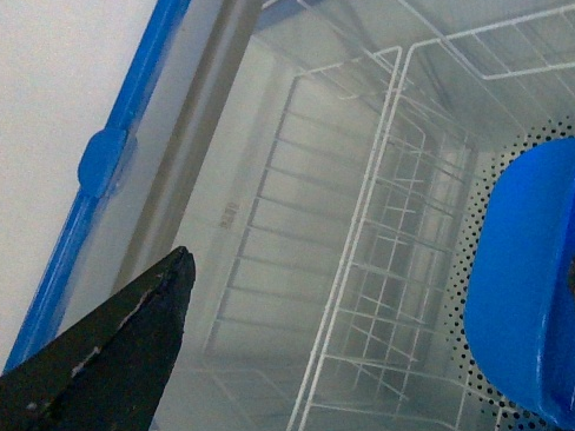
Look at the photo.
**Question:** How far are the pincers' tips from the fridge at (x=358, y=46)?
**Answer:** Distance is 427 mm.

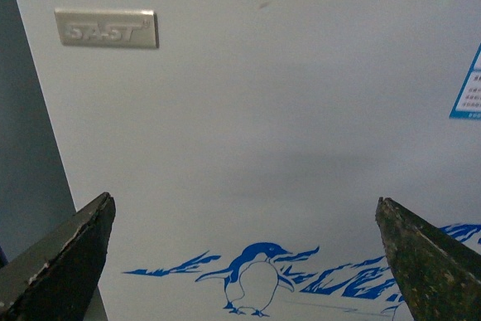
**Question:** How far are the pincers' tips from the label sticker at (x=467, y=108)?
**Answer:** Distance is 226 mm.

